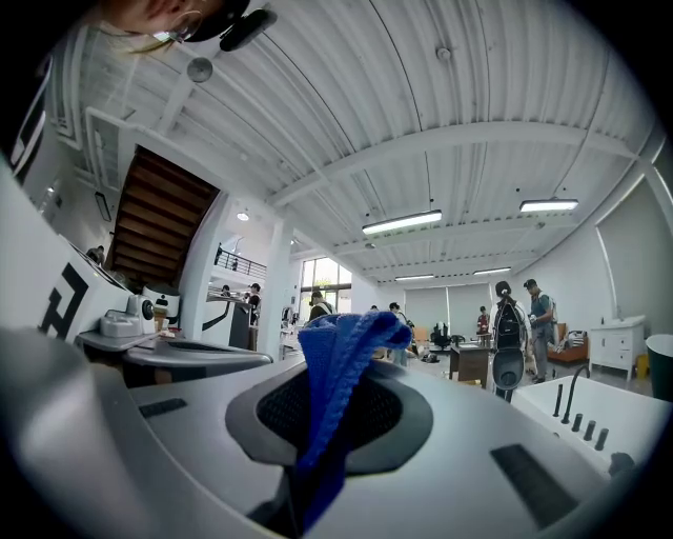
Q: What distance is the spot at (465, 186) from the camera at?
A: Around 5.5 feet.
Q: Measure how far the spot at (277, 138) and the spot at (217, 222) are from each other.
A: Around 4.1 feet.
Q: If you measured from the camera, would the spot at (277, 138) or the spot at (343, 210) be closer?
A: The spot at (277, 138).
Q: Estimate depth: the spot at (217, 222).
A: Around 5.7 feet.
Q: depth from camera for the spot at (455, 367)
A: Around 7.7 feet.
